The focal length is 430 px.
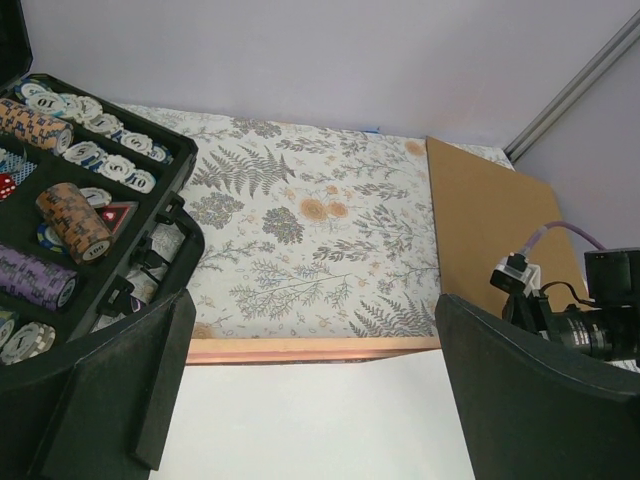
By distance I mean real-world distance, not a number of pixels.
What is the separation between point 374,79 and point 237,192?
0.978 feet

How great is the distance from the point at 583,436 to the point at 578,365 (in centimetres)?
1.8

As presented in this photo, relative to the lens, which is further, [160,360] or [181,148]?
[181,148]

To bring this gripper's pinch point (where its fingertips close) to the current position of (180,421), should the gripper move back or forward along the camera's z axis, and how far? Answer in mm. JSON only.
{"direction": "forward", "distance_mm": 250}

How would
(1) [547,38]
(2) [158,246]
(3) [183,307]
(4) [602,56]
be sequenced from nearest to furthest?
(3) [183,307]
(2) [158,246]
(1) [547,38]
(4) [602,56]

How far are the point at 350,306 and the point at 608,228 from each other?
1.878 feet

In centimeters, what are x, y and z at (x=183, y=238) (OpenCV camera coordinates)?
(-15.6, -0.2, 49.1)

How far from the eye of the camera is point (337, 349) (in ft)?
1.622

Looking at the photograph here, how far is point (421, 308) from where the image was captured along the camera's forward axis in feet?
1.930

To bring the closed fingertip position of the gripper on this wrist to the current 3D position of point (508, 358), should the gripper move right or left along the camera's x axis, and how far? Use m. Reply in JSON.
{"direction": "right", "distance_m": 0.043}

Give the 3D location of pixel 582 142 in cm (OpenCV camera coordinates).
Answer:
(51.4, -19.1, 83.7)

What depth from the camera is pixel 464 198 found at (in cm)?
77.0

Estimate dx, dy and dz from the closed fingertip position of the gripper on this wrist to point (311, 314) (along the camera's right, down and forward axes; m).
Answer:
(-0.008, 0.070, 0.370)

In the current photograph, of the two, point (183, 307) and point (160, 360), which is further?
point (183, 307)

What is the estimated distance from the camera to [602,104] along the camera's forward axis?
80.2 cm

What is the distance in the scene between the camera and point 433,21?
628mm

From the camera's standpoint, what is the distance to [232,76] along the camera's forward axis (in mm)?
615

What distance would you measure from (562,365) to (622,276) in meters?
0.445

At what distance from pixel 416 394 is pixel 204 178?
0.386m

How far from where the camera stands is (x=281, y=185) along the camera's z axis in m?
0.624

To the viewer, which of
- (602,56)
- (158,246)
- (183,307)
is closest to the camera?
(183,307)

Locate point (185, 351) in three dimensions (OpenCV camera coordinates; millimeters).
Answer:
(-46, 38, 145)

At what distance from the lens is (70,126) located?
1.534ft

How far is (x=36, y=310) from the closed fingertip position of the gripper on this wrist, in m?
0.318

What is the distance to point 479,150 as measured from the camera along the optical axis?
0.903m

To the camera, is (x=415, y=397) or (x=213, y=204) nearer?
(x=415, y=397)

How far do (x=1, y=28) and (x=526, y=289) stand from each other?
64.4cm
